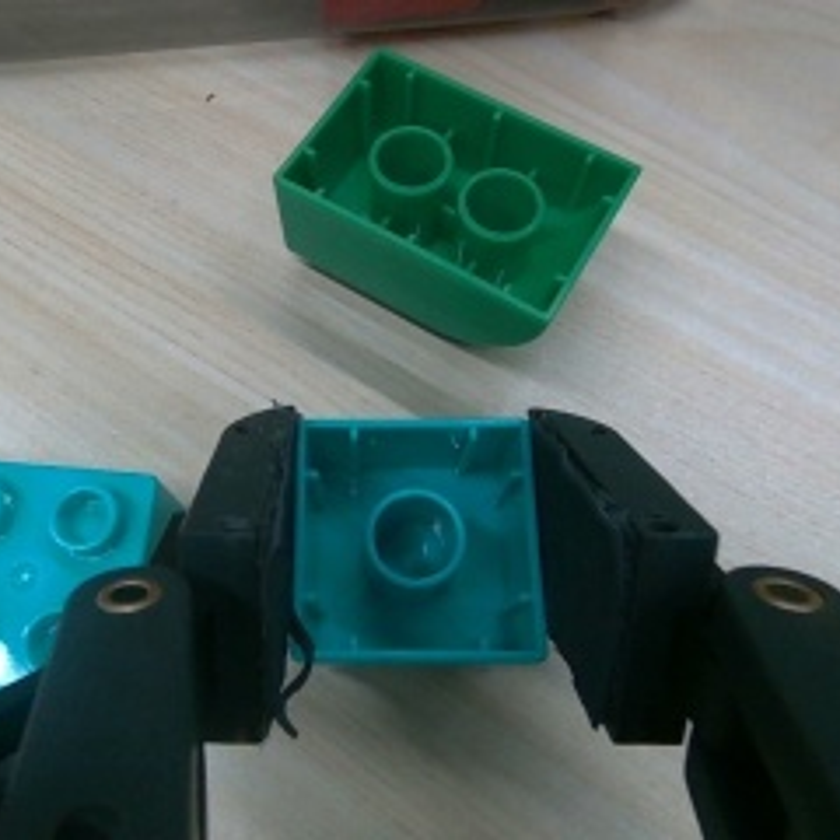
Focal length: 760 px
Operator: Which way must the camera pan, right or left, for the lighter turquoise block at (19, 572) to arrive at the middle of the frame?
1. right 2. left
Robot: 2
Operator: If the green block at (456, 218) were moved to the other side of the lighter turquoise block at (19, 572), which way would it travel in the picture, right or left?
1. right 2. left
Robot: 2
